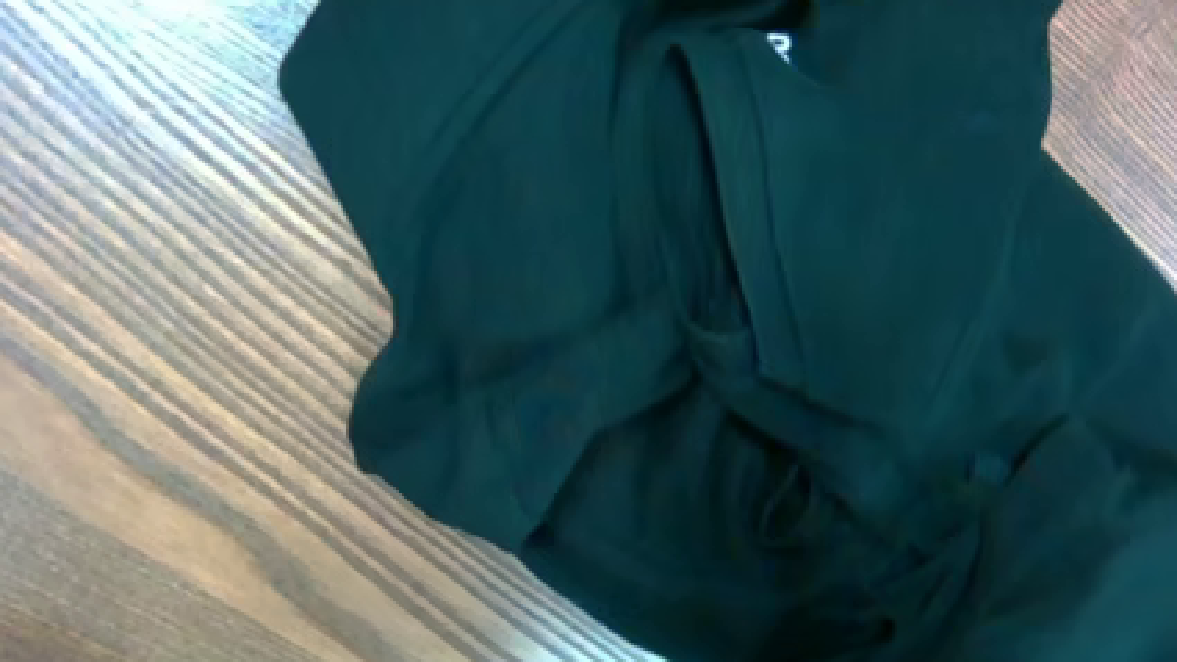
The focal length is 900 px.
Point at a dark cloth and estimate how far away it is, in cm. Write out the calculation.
Position in the image: (796, 375)
Edge pixels: (438, 518), (1083, 192)
Apparent size = sqrt((1083 - 438)^2 + (518 - 192)^2) = 723 px
Actual size ≈ 24.9 cm
Depth = focal length * actual size / apparent size = 900 * 24.9 / 723 = 31.0 cm
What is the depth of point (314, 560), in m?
0.337
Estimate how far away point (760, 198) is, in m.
0.270
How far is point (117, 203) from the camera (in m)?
0.293
